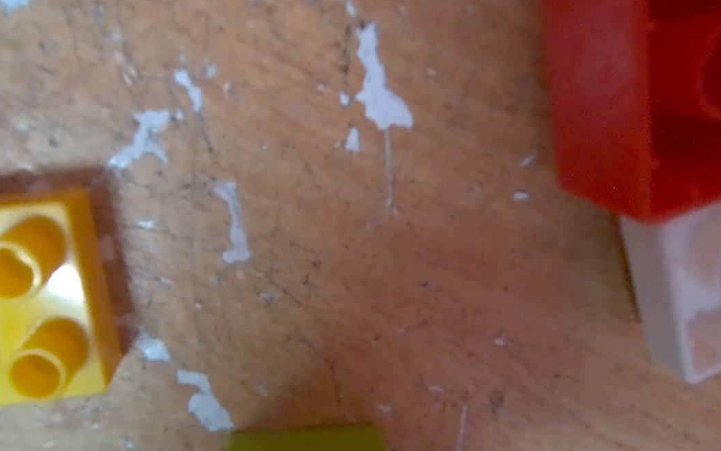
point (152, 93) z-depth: 7.1 centimeters
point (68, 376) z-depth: 7.0 centimeters
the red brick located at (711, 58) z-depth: 6.8 centimeters
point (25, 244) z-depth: 6.4 centimeters
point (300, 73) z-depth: 7.5 centimeters
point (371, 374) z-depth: 9.4 centimeters
